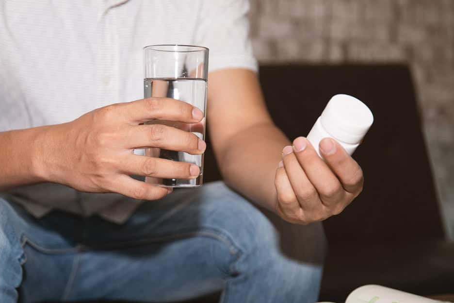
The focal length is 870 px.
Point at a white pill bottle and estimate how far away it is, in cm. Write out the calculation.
Location: (342, 123)
Edges: (309, 142), (368, 108)
Size in pixels = √((368 - 309)² + (142 - 108)²) = 68 px
Physical size ≈ 6.3 cm
Depth = focal length × physical size / size in pixels = 870 × 6.3 / 68 = 80.6 cm
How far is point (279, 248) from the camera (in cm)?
105.8
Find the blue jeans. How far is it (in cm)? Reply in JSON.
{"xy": [98, 258], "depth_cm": 113.6}
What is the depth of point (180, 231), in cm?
112.3
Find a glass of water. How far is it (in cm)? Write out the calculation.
Location: (181, 86)
Edges: (175, 44), (180, 186)
Size in pixels = √((180 - 175)² + (186 - 44)²) = 142 px
Physical size ≈ 14.1 cm
Depth = focal length × physical size / size in pixels = 870 × 14.1 / 142 = 86.4 cm
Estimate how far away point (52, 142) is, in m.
0.884
